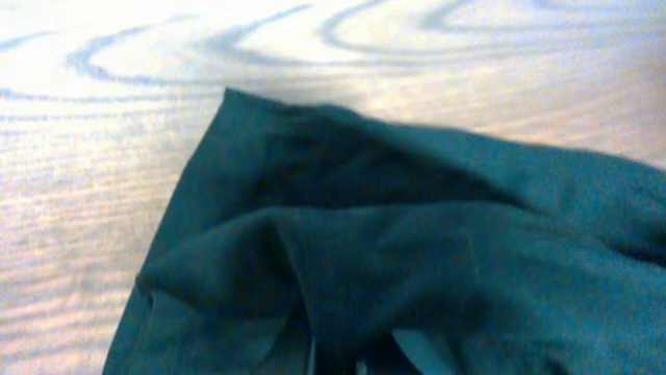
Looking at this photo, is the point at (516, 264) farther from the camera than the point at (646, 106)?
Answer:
No
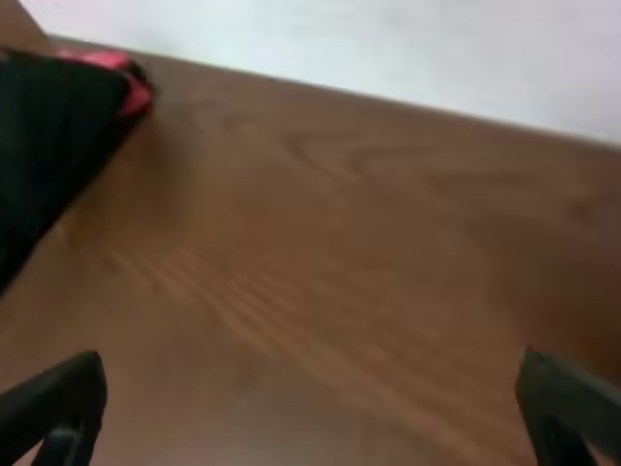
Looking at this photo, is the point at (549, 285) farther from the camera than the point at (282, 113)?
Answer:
No
